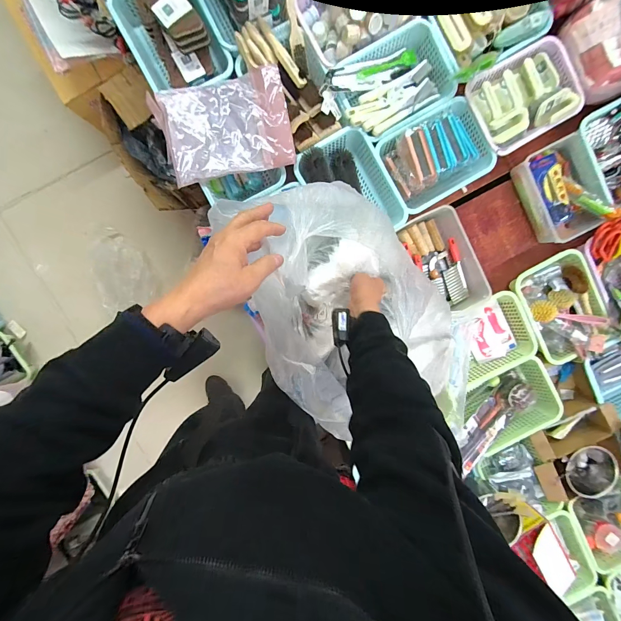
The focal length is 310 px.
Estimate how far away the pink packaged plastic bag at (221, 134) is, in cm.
83.5
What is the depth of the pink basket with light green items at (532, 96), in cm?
90.5
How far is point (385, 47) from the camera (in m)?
0.83
